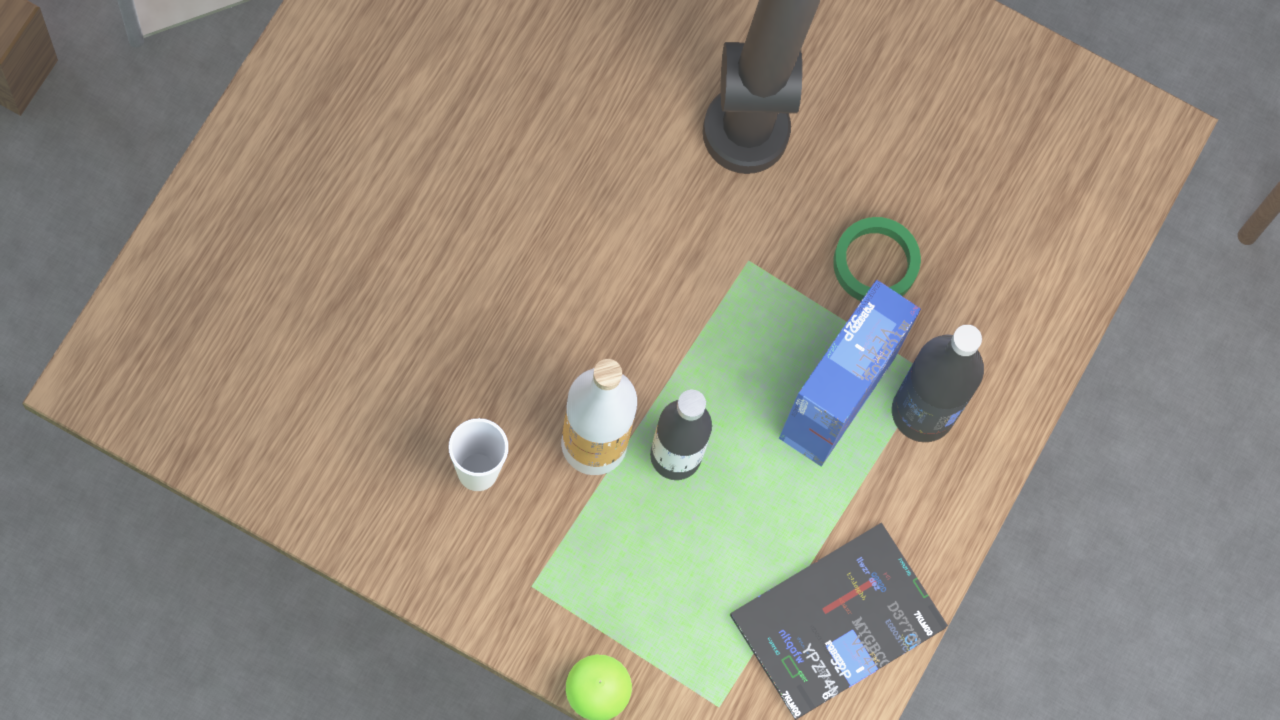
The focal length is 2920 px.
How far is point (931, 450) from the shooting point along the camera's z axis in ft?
11.118

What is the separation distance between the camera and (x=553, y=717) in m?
3.974

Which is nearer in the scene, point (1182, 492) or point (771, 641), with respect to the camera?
point (771, 641)

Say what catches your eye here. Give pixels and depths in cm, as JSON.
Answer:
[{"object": "bottle", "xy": [598, 419], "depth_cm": 315.6}]

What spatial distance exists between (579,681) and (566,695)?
0.063 metres

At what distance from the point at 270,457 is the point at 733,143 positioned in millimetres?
655

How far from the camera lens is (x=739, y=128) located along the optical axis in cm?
339.1

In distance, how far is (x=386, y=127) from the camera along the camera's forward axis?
345.6 cm

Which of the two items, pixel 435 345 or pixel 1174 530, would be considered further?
pixel 1174 530

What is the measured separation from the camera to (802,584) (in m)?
3.319

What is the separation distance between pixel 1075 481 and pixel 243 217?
1.328 m

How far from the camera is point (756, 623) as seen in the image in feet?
10.838

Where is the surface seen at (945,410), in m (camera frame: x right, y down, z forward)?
(0.340, 0.056, 3.251)

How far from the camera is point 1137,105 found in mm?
3524

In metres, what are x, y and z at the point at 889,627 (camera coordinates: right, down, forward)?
(0.283, 0.304, 3.312)

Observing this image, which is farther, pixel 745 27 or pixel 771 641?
pixel 745 27

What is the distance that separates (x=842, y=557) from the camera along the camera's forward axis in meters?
3.331

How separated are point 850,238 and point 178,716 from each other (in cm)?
118.8
